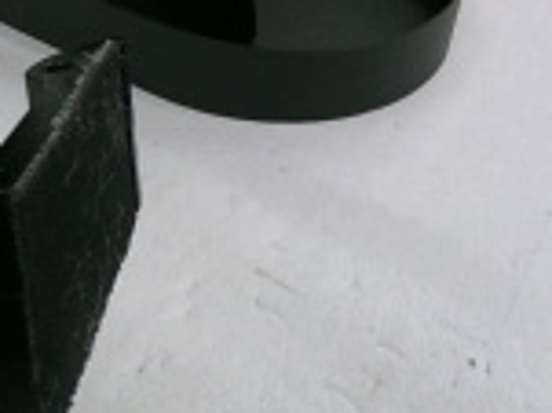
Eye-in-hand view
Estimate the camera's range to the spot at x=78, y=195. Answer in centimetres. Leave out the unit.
9.4
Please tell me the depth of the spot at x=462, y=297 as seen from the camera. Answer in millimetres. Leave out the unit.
221
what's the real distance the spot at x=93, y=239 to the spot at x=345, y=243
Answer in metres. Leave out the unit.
0.140
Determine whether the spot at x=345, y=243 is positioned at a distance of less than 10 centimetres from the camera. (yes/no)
No.
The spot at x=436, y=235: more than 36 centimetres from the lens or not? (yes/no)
No.
